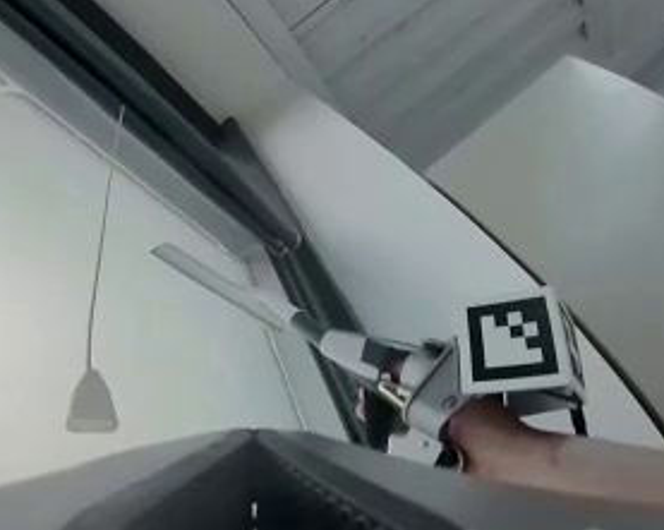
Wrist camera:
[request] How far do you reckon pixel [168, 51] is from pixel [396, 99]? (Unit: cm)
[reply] 116.6 centimeters.
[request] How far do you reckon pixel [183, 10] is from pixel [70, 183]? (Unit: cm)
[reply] 89.0 centimeters.
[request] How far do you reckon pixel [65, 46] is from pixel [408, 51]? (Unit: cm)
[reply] 165.4 centimeters.
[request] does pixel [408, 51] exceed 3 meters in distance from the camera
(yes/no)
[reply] No.
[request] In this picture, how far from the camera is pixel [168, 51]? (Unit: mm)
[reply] 925 millimeters.
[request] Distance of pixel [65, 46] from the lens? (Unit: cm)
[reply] 28.7 centimeters.
